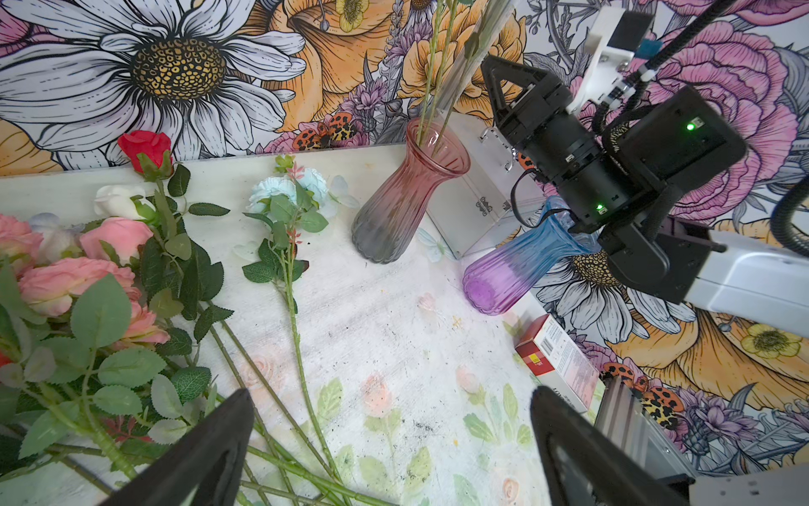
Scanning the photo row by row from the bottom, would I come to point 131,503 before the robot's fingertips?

Yes.

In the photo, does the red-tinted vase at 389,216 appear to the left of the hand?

Yes.

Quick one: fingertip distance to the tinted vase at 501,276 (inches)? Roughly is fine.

18 inches.

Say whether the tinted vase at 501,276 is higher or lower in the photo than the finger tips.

Higher.

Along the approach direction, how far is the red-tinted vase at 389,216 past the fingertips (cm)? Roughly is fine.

34 centimetres.

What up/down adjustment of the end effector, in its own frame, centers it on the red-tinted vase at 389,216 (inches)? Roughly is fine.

Down 3 inches.

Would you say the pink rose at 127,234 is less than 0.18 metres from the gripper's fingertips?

No.

